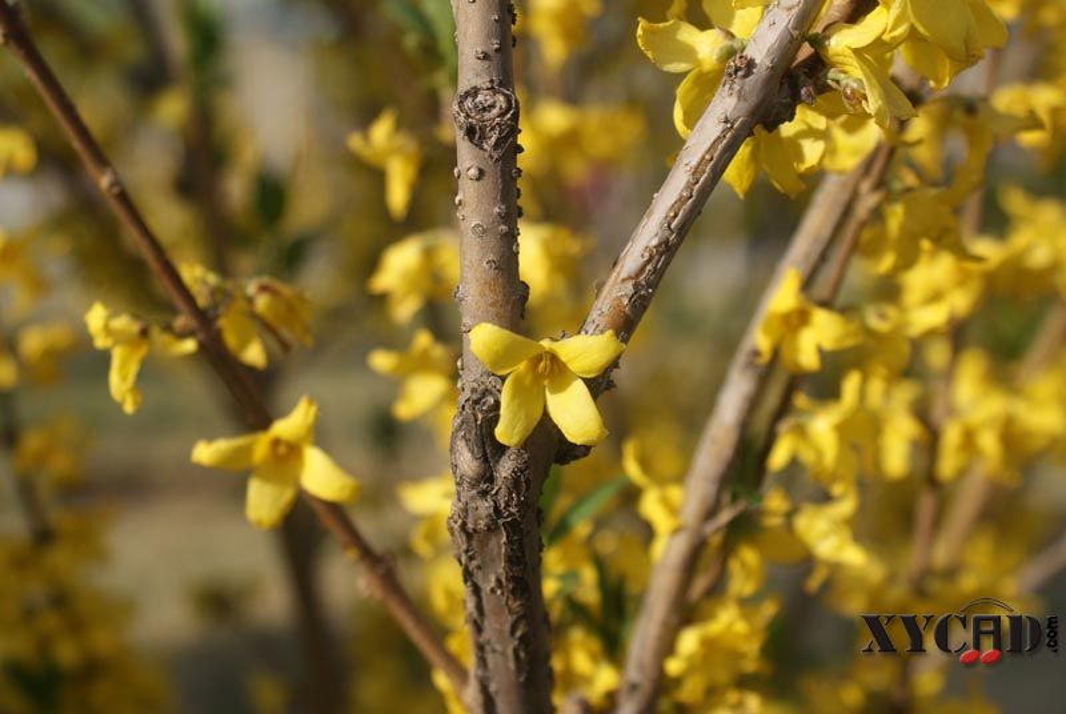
Give me the width of the yellow flower at <280, 465>, please. [inches]
Answer:
~1.2 inches
Please, the length of the flower petal at <520, 405>, in inches?
Answer:
~0.6 inches
To grasp the knot on branch at <488, 117>, what opening width is needed, in inches?
Answer:
~0.4 inches
Compute the depth of the yellow flower at <280, 465> in camera coordinates. [inches]
Answer:
~10.9 inches
